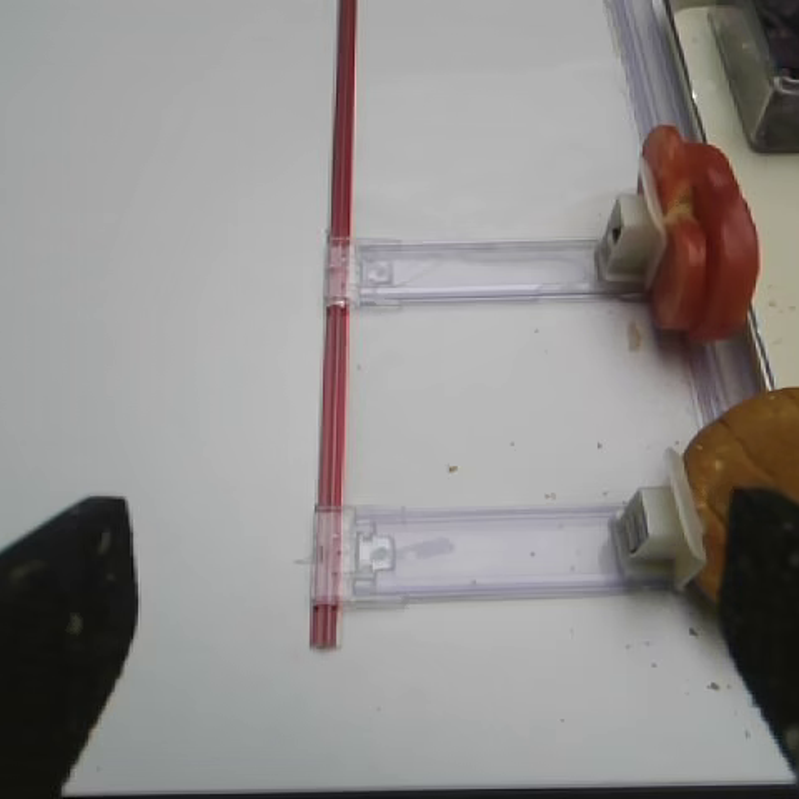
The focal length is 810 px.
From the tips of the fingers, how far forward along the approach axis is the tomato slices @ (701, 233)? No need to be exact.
That'd be 23 cm.
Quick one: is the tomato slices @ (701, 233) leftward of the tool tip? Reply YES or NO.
NO.
